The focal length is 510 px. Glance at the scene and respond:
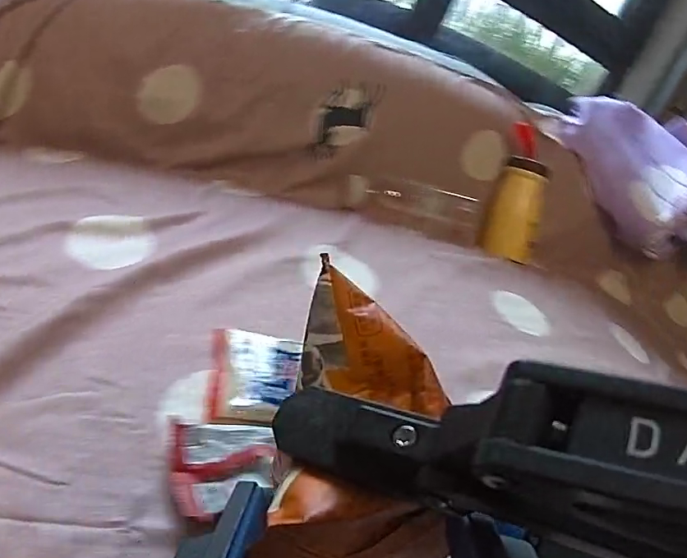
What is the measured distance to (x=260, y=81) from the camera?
21.43 inches

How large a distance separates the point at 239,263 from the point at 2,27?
41.6 centimetres

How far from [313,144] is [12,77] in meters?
0.365

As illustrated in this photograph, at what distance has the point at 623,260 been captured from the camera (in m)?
0.734

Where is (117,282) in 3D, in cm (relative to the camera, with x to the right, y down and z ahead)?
(-15.2, -0.2, 31.9)

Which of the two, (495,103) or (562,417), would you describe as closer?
(562,417)

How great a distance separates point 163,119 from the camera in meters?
0.523

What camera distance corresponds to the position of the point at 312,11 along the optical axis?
621mm

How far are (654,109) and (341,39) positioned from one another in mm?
1129

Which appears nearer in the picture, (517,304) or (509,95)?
(517,304)

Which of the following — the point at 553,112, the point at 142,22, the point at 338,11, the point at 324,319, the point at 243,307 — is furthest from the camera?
the point at 338,11

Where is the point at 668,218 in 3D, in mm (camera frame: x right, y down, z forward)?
(470, -110, 627)

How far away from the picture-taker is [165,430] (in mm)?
249

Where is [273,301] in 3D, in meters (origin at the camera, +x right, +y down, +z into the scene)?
(-0.052, 0.016, 0.375)

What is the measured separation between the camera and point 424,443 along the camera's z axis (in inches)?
3.62

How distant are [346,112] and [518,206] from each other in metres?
0.253

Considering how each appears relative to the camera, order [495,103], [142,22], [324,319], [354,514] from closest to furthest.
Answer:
[354,514] < [324,319] < [142,22] < [495,103]

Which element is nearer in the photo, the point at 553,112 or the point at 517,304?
the point at 517,304

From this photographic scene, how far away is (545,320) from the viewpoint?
20.39 inches

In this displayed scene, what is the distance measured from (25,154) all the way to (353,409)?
49.0cm

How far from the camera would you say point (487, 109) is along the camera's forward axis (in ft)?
2.112

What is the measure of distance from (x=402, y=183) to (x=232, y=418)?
1.384 ft

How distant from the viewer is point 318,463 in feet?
0.349
